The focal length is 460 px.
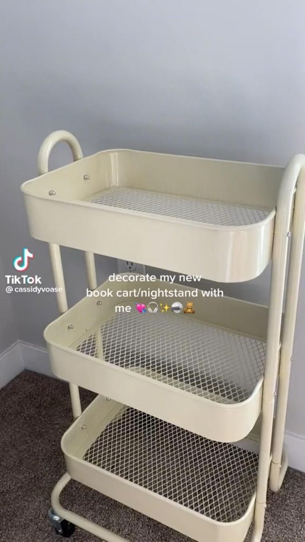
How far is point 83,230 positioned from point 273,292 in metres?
0.36

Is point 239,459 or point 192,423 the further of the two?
point 239,459

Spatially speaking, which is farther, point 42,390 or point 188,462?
point 42,390

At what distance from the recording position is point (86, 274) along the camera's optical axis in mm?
1329

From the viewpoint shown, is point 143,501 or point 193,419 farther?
point 143,501

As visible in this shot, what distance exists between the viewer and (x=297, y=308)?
1.18 metres

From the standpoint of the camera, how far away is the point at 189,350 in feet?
3.70

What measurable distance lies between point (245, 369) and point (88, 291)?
0.43 metres

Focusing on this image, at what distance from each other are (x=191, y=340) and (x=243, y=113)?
547mm

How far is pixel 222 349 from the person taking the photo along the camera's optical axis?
3.66ft

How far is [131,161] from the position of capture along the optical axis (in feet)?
3.65

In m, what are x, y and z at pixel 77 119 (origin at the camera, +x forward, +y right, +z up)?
(1.24, -0.20, 0.40)

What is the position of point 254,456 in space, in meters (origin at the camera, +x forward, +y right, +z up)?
(1.27, 0.28, -0.51)

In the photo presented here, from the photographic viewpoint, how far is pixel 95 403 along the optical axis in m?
1.31

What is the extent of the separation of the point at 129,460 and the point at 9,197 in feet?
2.88

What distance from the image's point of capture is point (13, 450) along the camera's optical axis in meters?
1.47

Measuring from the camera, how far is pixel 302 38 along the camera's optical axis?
91cm

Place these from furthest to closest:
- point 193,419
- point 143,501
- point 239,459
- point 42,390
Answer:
point 42,390
point 239,459
point 143,501
point 193,419

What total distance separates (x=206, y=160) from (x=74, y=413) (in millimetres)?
740

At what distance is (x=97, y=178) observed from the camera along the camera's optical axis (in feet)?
3.65

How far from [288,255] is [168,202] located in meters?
0.33

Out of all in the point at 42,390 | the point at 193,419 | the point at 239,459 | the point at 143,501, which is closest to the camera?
the point at 193,419

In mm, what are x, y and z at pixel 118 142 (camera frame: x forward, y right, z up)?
(1212, -88, 337)
